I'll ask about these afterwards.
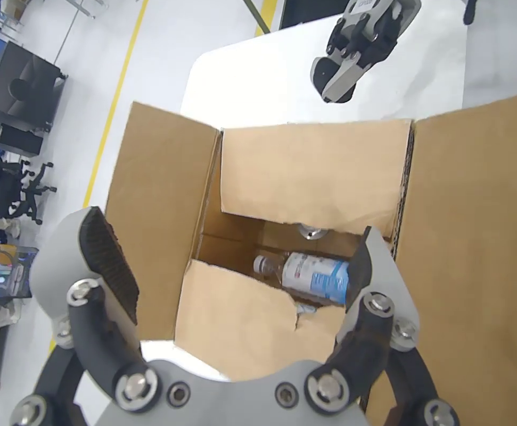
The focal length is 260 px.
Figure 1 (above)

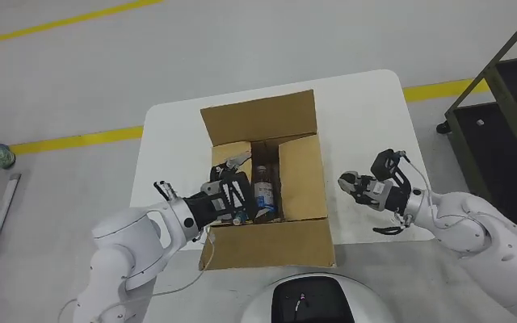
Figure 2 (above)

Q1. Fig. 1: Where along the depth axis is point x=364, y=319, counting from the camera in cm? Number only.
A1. 8.1

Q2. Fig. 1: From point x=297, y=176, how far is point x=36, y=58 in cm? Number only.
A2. 377.5

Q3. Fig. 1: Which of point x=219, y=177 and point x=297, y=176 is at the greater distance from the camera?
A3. point x=219, y=177

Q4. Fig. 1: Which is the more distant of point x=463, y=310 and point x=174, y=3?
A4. point x=174, y=3

